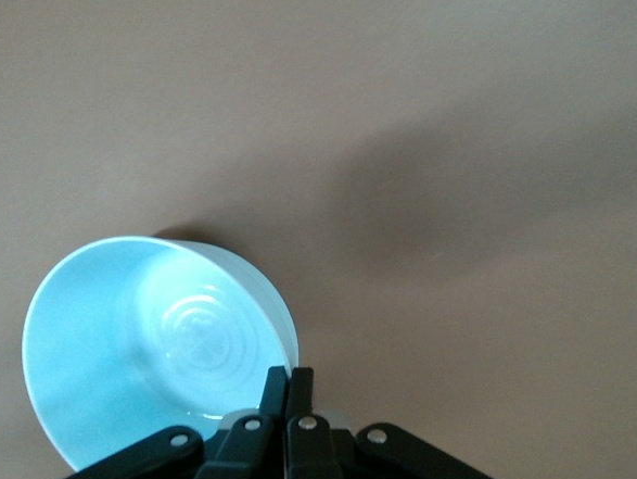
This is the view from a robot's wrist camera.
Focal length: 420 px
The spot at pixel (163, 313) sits 227 millimeters from the camera.
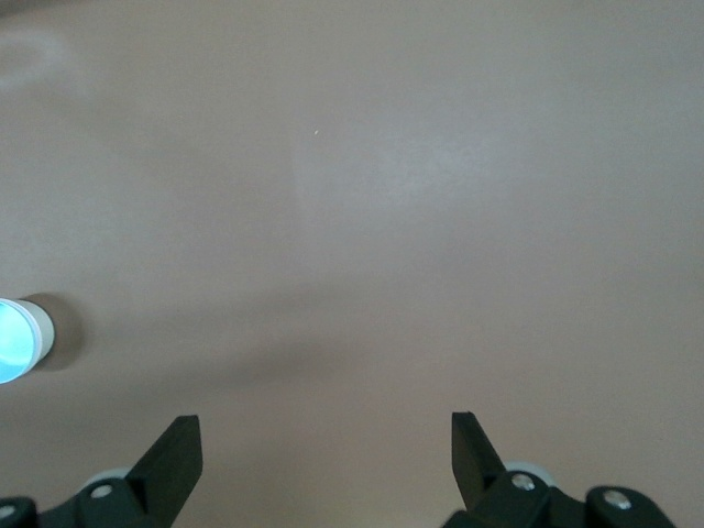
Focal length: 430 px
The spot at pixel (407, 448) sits 660 millimeters from the camera.
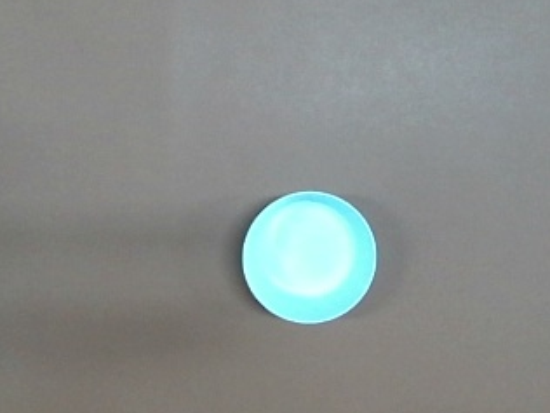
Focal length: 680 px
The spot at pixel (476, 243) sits 637 millimeters from the camera.
